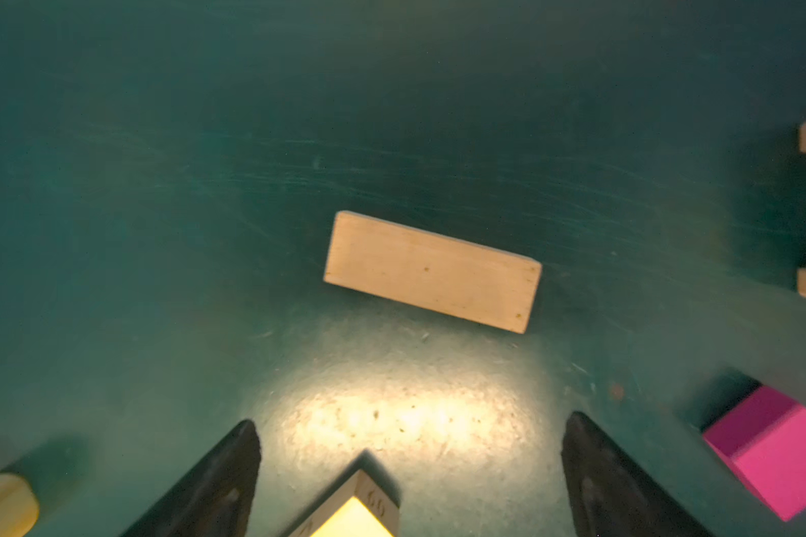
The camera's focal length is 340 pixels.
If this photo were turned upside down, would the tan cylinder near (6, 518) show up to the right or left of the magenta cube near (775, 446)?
Right.

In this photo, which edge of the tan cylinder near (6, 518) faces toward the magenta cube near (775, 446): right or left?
Right.

